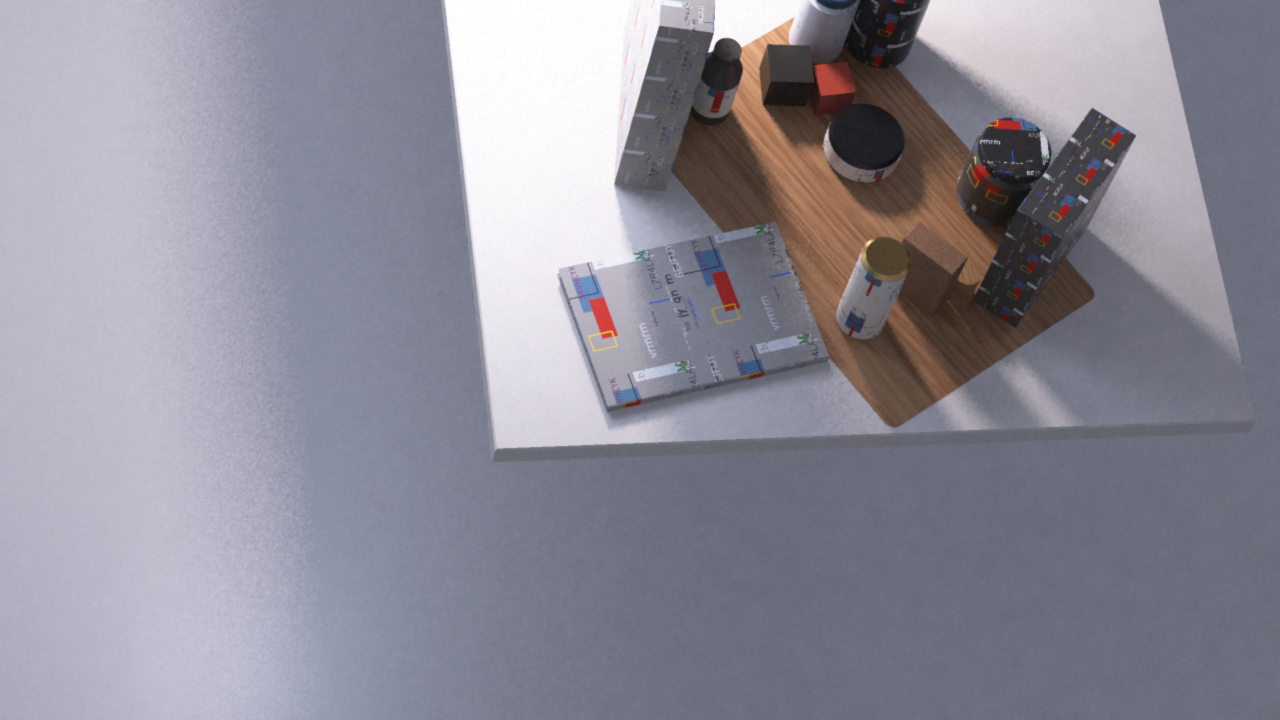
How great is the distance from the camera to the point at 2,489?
162.03 inches

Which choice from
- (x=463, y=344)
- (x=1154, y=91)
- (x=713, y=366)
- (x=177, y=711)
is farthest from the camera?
(x=463, y=344)

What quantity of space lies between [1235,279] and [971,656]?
711 millimetres

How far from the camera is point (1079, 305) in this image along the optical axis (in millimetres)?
3584

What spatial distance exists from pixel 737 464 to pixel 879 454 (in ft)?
0.627

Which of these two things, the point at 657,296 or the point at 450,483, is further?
the point at 450,483

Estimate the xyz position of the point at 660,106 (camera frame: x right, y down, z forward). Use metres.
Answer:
(0.021, -0.262, 3.427)

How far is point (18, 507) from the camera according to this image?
13.476 ft

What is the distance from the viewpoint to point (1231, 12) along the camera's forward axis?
476.5cm

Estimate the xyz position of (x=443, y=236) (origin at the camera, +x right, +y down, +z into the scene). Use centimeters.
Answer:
(-26.0, -16.3, 438.6)

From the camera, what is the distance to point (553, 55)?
3.633 meters

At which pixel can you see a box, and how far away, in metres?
[1053,217], 3.401 metres

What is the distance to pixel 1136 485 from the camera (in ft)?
14.333

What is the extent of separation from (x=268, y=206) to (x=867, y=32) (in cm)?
104.9

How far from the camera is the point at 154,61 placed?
175.03 inches

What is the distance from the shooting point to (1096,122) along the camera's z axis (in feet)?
11.370

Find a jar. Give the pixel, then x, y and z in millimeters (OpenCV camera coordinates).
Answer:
[1002,170], at (386, -202, 3529)

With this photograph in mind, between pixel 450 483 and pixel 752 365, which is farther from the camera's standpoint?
pixel 450 483

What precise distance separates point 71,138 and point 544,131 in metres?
1.018
